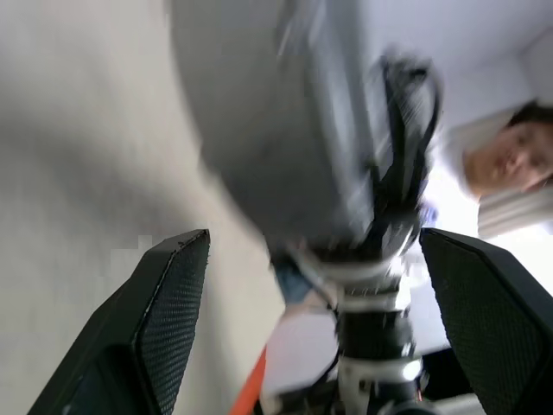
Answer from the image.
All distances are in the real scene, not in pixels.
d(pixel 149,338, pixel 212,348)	0.244 meters
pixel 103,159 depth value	0.226 meters
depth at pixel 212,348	0.284 meters
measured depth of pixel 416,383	0.245 meters
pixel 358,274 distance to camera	0.211 meters
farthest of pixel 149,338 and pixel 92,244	pixel 92,244
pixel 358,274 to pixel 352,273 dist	0.004 meters
